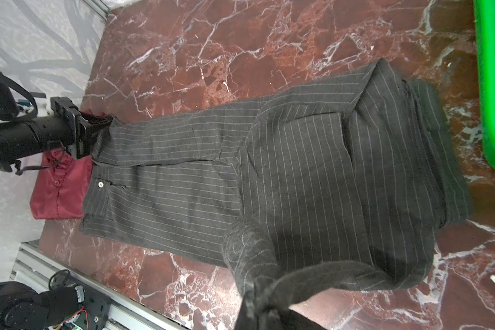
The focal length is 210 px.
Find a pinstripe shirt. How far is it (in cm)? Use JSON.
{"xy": [329, 159], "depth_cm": 30.6}
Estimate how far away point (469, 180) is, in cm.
25.5
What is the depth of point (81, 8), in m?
0.68
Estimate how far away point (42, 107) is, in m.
0.43
